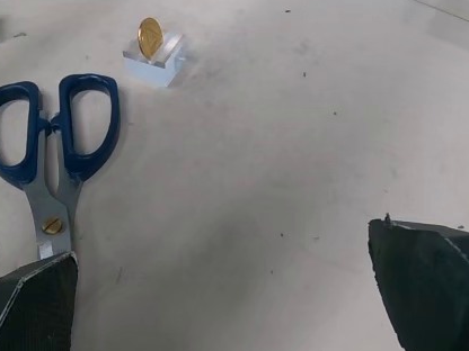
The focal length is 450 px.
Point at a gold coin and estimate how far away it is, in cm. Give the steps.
Location: (149, 33)
Opposite edges: (150, 18), (150, 59)
Apparent size = 59 − 18 = 41 px
True size ≈ 2.4 cm
Distance = focal length × true size ÷ apparent size = 450 × 2.4 ÷ 41 = 26.3 cm
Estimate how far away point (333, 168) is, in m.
0.256
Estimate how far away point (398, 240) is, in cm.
8.7
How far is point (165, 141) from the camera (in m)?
0.261
